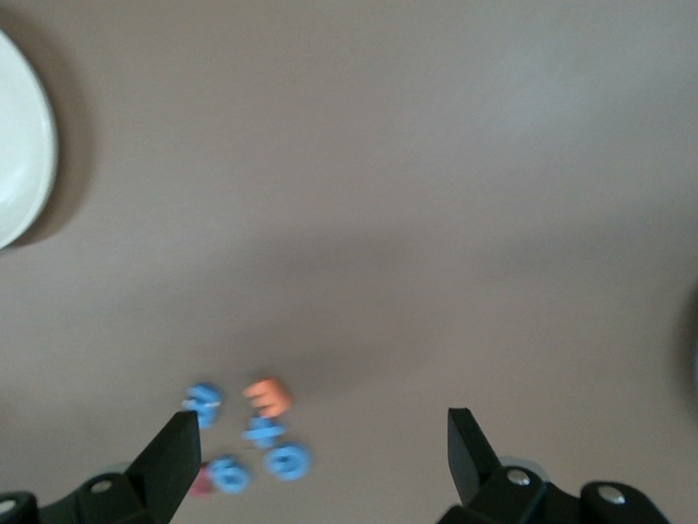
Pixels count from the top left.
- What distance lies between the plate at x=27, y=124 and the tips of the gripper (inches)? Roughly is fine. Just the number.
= 13
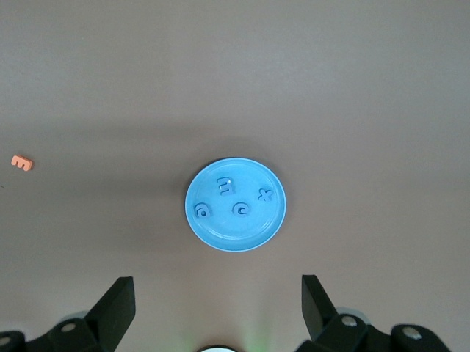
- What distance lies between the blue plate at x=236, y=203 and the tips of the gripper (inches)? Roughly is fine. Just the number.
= 16
